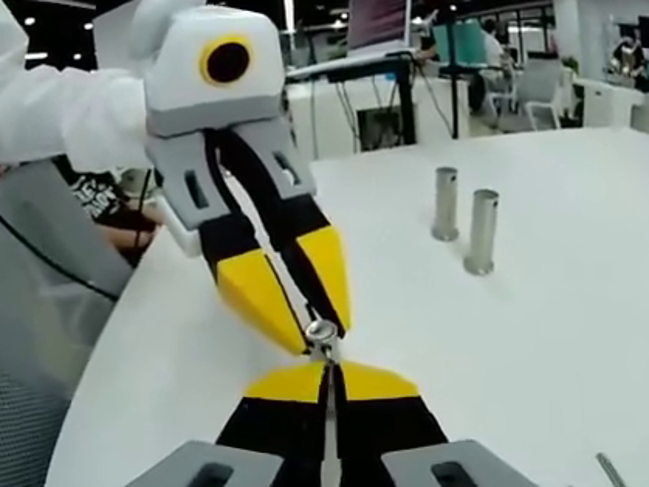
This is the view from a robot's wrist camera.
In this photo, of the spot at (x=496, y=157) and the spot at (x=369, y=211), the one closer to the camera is the spot at (x=369, y=211).
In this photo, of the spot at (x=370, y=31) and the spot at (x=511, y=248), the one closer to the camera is the spot at (x=511, y=248).
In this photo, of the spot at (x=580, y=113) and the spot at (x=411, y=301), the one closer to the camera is the spot at (x=411, y=301).
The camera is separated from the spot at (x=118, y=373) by 190 mm.
